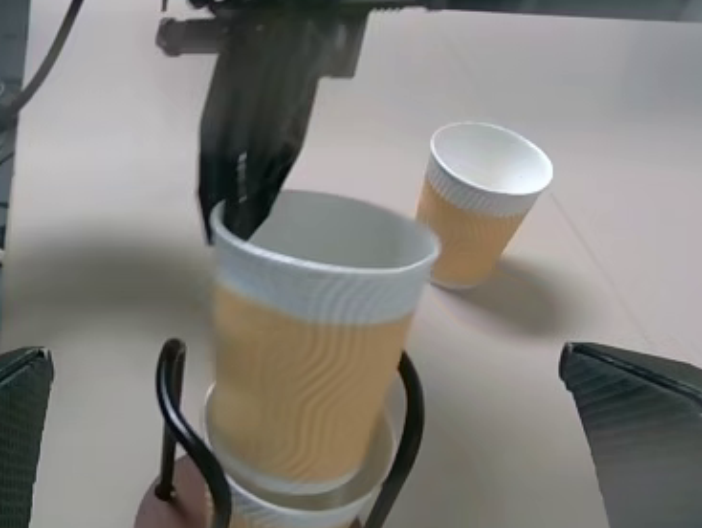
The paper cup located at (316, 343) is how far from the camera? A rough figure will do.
~9 in
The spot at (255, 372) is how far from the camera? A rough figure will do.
~9 in
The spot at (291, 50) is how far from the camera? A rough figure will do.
~9 in
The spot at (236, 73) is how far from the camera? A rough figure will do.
~9 in
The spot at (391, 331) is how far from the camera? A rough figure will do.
~9 in
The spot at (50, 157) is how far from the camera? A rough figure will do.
~20 in
